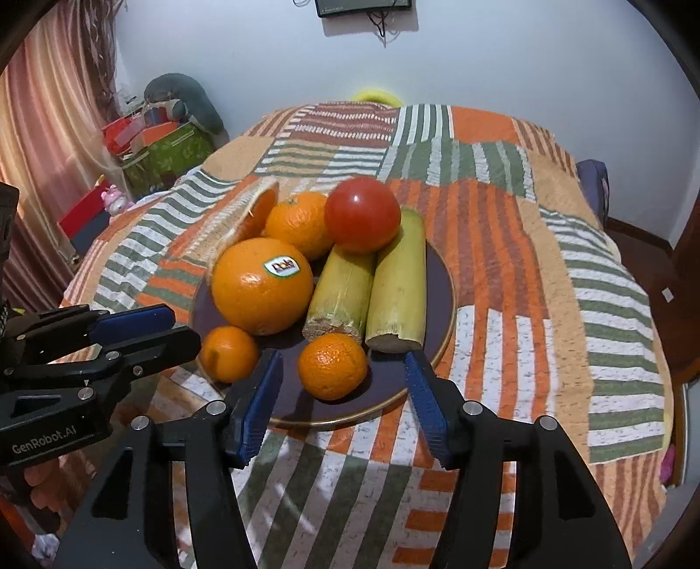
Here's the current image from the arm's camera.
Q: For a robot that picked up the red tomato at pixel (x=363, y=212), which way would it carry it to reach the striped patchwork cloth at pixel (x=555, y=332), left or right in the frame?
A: right
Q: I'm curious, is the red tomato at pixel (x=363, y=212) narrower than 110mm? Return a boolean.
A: true
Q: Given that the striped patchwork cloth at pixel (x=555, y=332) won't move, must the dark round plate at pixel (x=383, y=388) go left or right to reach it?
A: right
